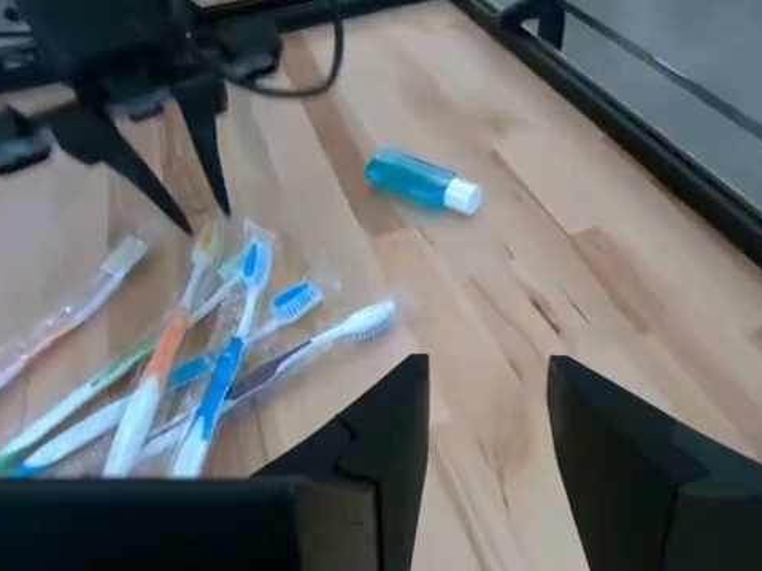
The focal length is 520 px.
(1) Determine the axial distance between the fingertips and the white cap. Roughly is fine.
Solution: The white cap: 273 millimetres.
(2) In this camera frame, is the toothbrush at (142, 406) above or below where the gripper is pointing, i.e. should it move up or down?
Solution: Go down.
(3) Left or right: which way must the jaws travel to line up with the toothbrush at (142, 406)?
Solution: Left, judging by the image.
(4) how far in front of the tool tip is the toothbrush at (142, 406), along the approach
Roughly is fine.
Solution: 135 millimetres along the approach axis.
